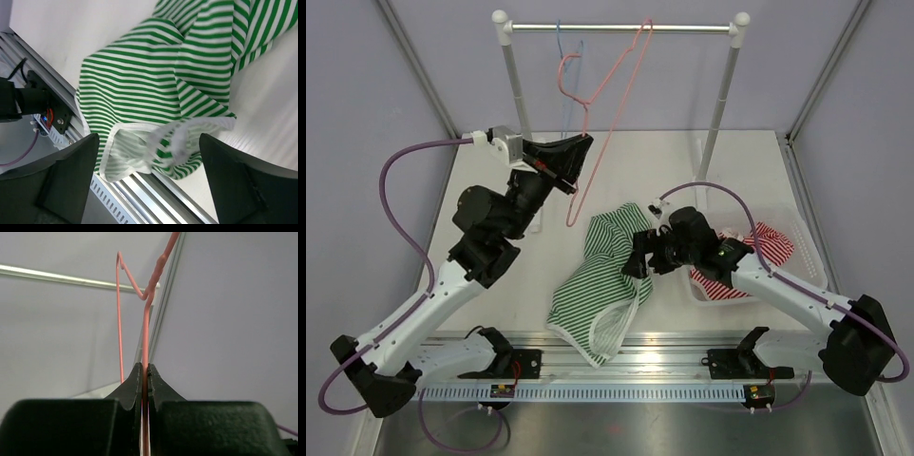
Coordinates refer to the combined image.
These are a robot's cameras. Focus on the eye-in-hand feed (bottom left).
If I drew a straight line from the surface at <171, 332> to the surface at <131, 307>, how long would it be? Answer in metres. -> approximately 0.264 metres
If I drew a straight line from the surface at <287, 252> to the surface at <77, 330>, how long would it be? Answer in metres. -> approximately 0.760 metres
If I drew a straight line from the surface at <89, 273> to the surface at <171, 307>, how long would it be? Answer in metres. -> approximately 0.452 metres
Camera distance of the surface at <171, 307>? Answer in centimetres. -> approximately 92.4 centimetres
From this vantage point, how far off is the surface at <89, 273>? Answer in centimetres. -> approximately 59.5 centimetres
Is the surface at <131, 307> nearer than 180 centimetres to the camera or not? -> yes
